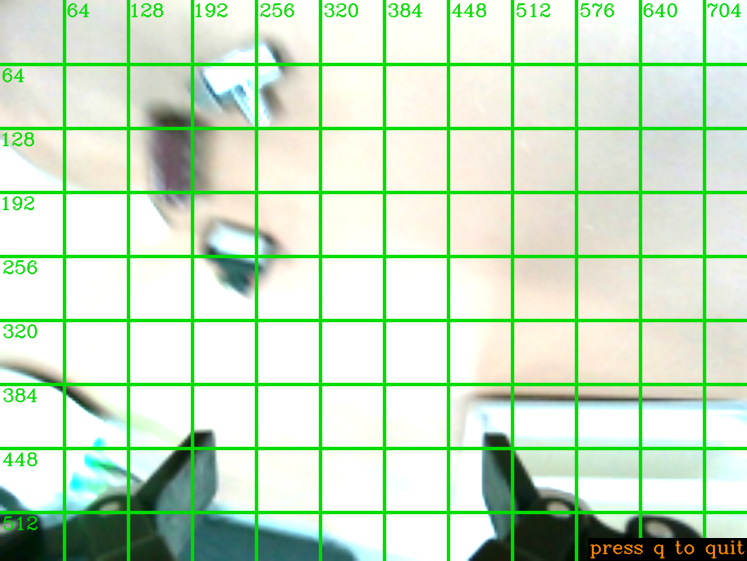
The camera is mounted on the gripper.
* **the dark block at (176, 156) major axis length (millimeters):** 65
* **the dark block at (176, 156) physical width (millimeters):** 39
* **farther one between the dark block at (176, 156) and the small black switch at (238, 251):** small black switch
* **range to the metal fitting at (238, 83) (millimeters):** 268
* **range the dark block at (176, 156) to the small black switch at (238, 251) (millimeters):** 81
